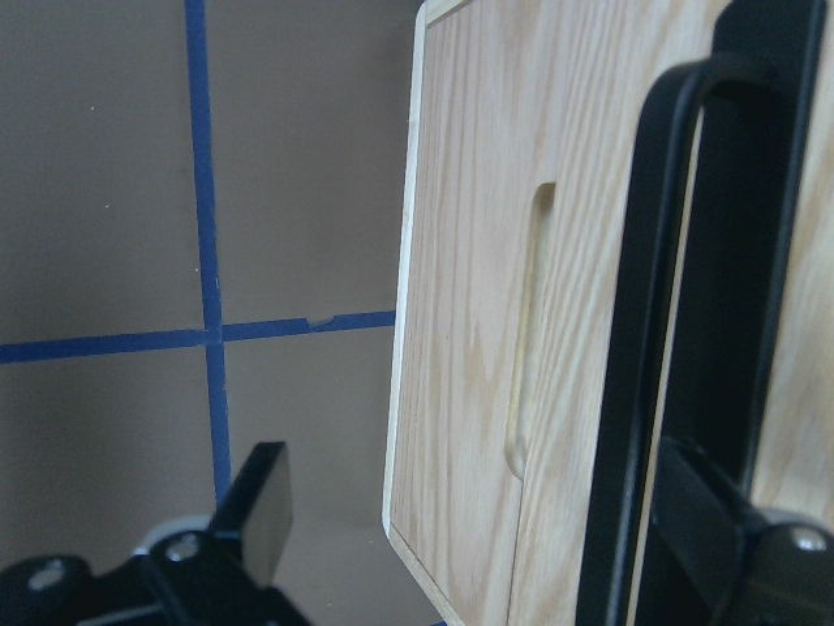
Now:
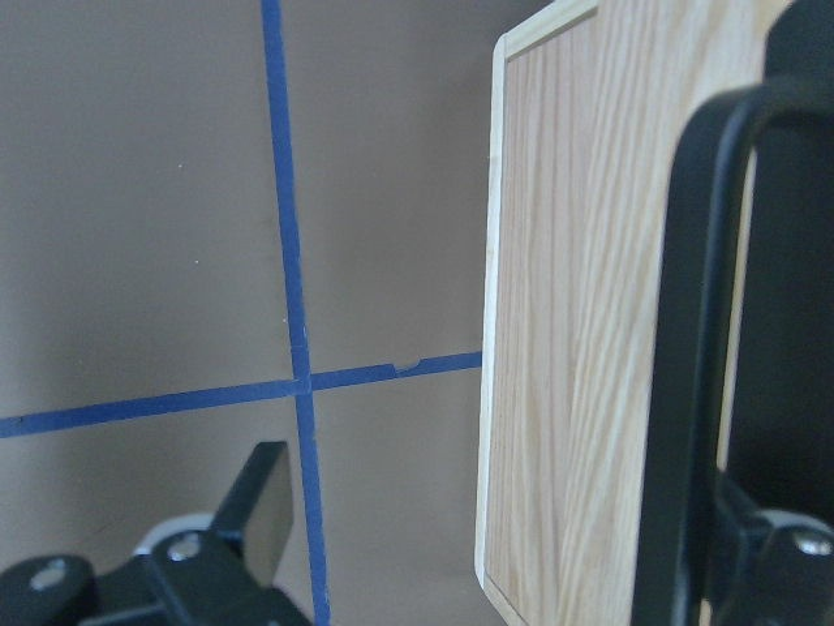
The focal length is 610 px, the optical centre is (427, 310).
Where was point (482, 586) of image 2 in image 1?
[388, 535]
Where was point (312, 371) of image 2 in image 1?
[223, 321]
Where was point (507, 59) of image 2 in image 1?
[427, 25]
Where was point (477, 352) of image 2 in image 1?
[389, 311]
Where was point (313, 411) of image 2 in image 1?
[223, 361]
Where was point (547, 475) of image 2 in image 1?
[445, 424]
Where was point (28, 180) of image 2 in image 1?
out of view
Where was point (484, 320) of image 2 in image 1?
[397, 280]
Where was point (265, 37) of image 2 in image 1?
out of view
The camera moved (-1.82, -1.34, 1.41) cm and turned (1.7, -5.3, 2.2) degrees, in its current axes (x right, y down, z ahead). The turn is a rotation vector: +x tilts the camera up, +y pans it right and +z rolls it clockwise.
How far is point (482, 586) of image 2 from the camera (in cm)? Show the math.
Same point in image 1: (388, 535)
Lens distortion: small
With the camera's turn undone = (388, 535) rotated by (-1.7, 5.3, -2.2) degrees = (453, 556)
Parallax in y = 556 - 586 = -30 px
Pixels from centre = 556 - 310 = 246 px
Depth = (focal length × move down - pixels from centre × move ahead) / parallax = (610 × (-1.34) - 246 × 1.41) / (-30) = (-817.4 - 346.86) / (-30) = -1164.26 / (-30) = 38.8 cm
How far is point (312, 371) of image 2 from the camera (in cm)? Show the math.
Same point in image 1: (223, 321)
Lens distortion: small
With the camera's turn undone = (223, 321) rotated by (-1.7, 5.3, -2.2) degrees = (285, 345)
Parallax in x = 285 - 312 = -27 px
Pixels from centre = 285 - 427 = -142 px
Depth = (focal length × move right - pixels from centre × move ahead) / parallax = (610 × (-1.82) - (-142) × 1.41) / (-27) = (-1110.2 - (-200.22)) / (-27) = -909.98 / (-27) = 33.7 cm
